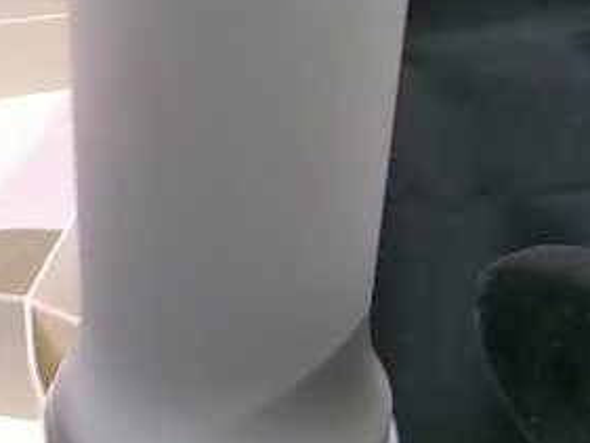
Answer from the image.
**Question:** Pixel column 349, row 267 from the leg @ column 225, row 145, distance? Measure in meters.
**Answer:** ~0.023 m

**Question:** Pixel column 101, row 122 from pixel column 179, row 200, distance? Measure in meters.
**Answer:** ~0.011 m

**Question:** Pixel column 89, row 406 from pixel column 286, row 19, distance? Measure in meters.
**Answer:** ~0.052 m

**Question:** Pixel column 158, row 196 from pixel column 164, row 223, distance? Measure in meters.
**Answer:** ~0.003 m

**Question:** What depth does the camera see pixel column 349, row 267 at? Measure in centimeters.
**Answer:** ~9.4 cm

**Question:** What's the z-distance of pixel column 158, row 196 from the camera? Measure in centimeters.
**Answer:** ~8.3 cm

